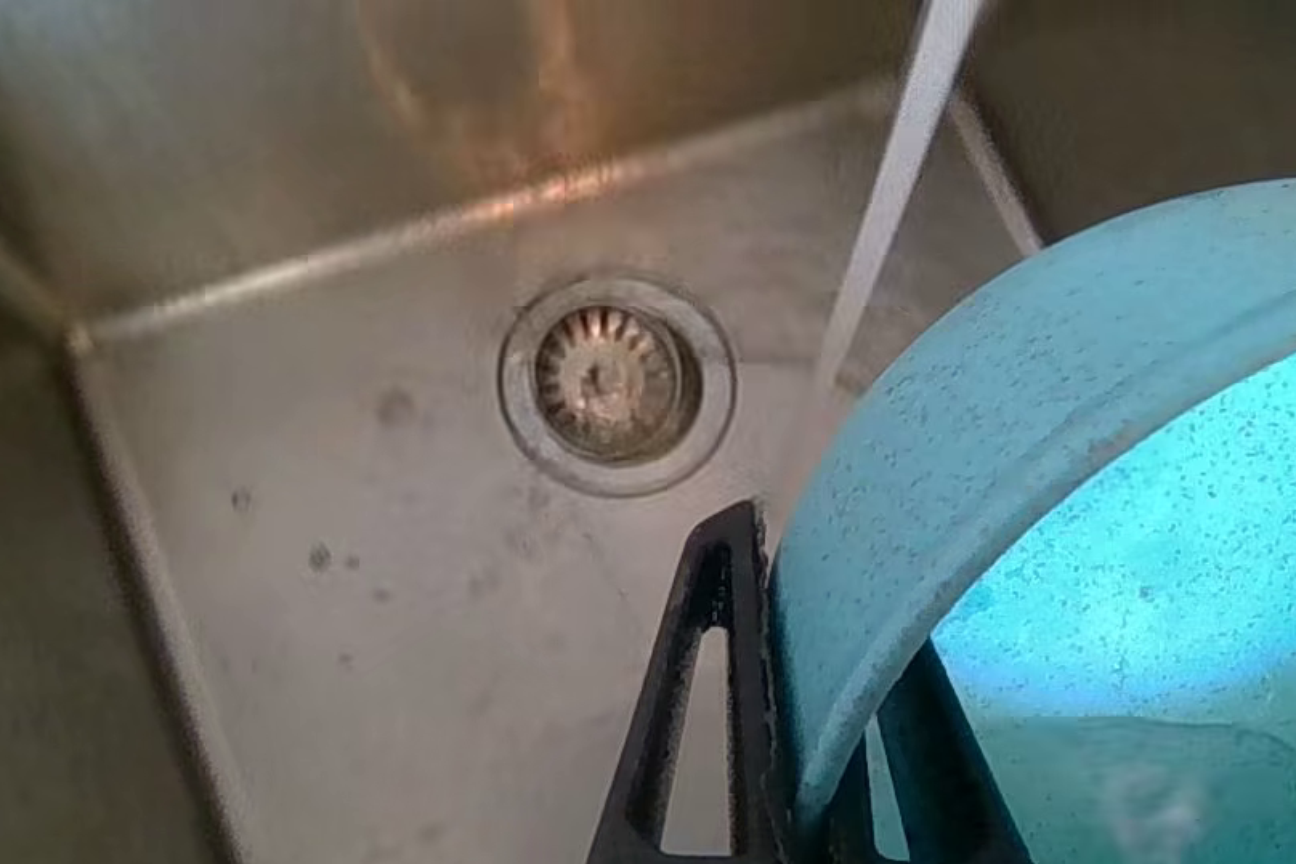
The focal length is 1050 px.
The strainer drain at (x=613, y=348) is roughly 11.5 centimetres across.
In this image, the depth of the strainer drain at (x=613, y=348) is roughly 52.3 centimetres.
